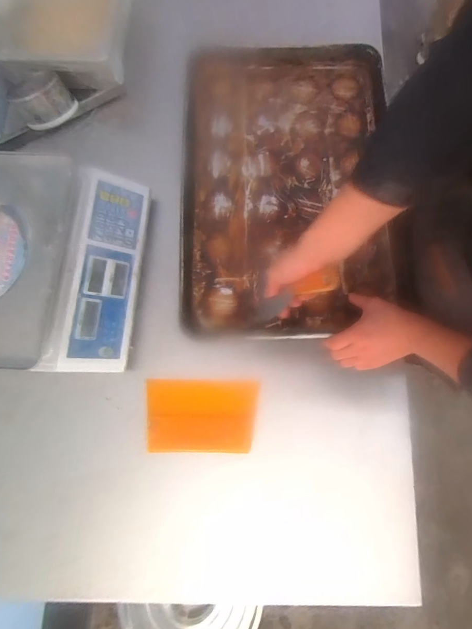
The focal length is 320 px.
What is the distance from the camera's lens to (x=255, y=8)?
3.453 ft

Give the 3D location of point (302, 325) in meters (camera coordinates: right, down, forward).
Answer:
(0.127, 0.014, 0.579)

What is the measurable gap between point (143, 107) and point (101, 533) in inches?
32.27

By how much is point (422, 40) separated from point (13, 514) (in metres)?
2.470

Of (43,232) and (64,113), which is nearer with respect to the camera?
(43,232)

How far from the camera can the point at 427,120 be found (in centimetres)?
29.3

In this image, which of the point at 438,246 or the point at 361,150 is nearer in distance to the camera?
the point at 438,246

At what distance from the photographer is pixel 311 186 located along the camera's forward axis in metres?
0.607

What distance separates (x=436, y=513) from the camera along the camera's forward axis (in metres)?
1.385

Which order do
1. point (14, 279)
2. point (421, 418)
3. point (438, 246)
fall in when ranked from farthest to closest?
1. point (421, 418)
2. point (14, 279)
3. point (438, 246)

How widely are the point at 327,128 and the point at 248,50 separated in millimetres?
236

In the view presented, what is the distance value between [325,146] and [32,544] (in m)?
0.848

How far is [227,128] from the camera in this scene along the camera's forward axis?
623 mm

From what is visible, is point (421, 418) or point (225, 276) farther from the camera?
point (421, 418)

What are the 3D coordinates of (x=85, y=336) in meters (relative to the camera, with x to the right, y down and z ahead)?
(-0.228, 0.026, 0.529)

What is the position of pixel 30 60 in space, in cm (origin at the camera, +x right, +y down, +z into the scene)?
(-37.8, -47.9, 58.1)

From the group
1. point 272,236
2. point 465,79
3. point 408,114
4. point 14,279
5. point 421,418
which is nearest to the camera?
point 465,79

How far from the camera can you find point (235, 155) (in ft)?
2.036

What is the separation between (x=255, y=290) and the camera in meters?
0.584

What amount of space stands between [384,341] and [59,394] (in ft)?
1.788

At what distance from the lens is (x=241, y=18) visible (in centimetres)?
106.3

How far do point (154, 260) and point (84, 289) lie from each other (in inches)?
5.83

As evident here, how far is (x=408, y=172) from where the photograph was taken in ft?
1.066
